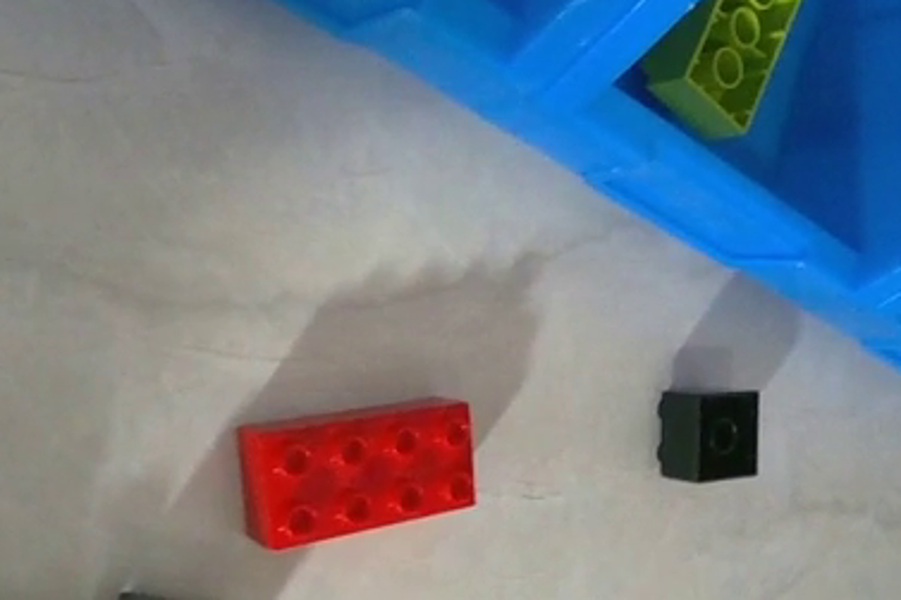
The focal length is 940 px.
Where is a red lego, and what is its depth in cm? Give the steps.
Position in the image: (323, 476)
Opposite edges: (244, 491), (471, 458)
Size in pixels = sqrt((471 - 244)**2 + (491 - 458)**2) = 229 px
Real size ~ 6.5 cm
Distance = focal length * real size / size in pixels = 940 * 6.5 / 229 = 26.7 cm
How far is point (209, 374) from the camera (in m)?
0.25
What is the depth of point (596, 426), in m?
0.33
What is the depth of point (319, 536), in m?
0.25
